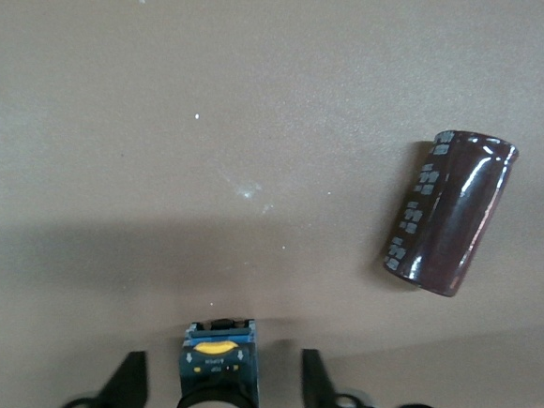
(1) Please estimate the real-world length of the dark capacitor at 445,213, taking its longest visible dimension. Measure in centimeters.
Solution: 6.1 centimeters
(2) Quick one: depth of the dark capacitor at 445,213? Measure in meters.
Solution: 0.140 meters
